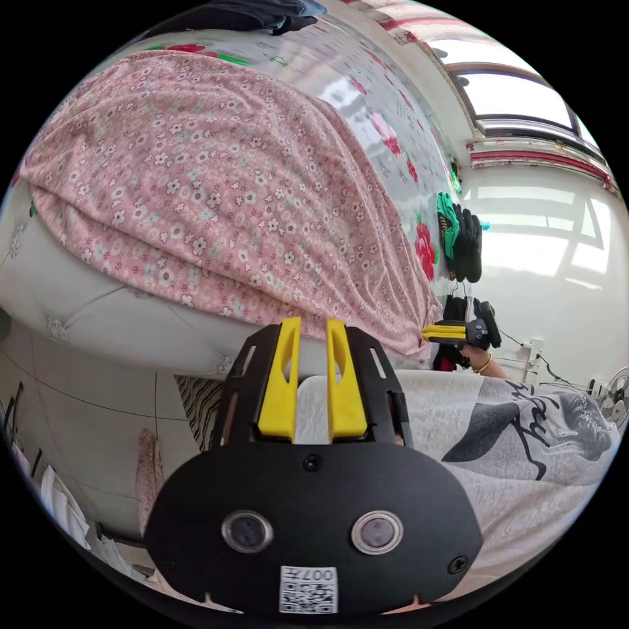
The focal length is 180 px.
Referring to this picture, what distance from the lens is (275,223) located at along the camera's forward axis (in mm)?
195

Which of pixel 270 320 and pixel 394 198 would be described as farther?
pixel 394 198

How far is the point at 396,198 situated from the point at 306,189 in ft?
1.133

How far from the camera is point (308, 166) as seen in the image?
206mm

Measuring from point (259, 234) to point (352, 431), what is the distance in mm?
197

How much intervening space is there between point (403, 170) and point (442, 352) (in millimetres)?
848

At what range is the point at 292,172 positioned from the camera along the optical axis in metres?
0.196

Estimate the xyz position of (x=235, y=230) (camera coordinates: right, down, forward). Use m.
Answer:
(-0.085, -0.092, 0.166)

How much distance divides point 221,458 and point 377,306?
36.2cm

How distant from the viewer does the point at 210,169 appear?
13.1 cm

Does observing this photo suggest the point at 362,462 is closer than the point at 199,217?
Yes

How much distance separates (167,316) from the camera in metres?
0.139

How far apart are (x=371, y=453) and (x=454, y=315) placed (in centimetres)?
101.7

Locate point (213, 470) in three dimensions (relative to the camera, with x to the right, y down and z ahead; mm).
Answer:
(-33, 47, 40)

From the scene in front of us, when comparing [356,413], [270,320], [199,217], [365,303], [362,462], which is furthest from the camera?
[365,303]

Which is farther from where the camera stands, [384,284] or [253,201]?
[384,284]

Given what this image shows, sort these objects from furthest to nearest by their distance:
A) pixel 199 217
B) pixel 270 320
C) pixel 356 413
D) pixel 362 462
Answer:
pixel 270 320 > pixel 199 217 > pixel 356 413 > pixel 362 462

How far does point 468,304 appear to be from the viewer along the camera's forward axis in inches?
29.74

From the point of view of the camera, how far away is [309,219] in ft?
0.727

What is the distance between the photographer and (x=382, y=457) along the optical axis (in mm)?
47

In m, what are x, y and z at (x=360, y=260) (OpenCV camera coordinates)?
(0.070, -0.099, 0.295)

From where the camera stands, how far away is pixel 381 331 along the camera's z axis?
0.367 meters

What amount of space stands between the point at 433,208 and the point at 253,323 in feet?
3.008
